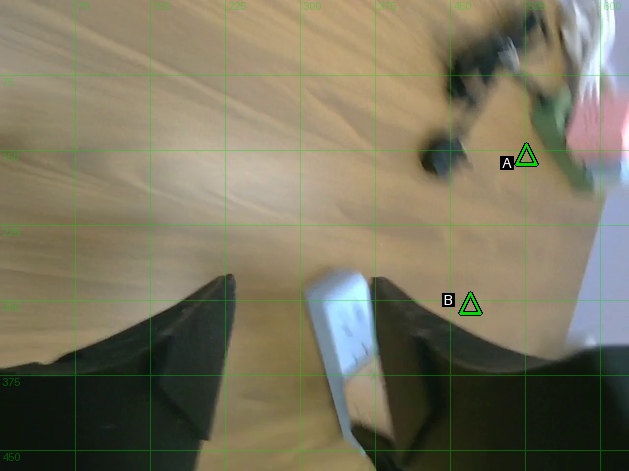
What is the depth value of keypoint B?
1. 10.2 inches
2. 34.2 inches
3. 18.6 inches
3.

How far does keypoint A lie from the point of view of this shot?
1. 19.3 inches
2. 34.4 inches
1.

